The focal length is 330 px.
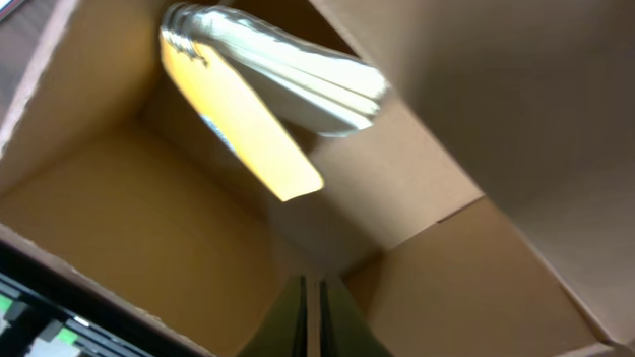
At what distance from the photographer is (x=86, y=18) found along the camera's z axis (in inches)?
3.20

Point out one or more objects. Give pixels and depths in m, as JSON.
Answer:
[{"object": "yellow block", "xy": [245, 128], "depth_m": 0.124}, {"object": "box floor", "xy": [112, 230], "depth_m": 0.142}]

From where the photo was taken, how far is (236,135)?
0.427 ft

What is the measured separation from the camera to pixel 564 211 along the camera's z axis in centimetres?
9.5

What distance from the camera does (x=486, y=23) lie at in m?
0.07

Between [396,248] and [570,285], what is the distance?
0.12 m

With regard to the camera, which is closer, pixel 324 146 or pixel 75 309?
pixel 324 146

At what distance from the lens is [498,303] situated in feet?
0.47

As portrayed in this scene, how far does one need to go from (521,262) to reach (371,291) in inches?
3.63

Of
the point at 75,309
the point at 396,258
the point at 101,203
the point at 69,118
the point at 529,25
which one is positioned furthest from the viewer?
the point at 75,309

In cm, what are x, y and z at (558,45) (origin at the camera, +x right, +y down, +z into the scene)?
(5.6, -3.1, 7.6)

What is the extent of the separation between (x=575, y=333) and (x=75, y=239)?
7.48 inches

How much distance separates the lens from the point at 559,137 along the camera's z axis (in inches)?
3.37

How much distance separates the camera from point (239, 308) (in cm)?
16.8

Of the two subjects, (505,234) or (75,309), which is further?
(75,309)

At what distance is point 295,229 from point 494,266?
0.407 ft

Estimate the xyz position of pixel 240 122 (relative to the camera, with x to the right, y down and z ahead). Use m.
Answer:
(-0.029, -0.021, 0.123)

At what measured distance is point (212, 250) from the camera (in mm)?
178
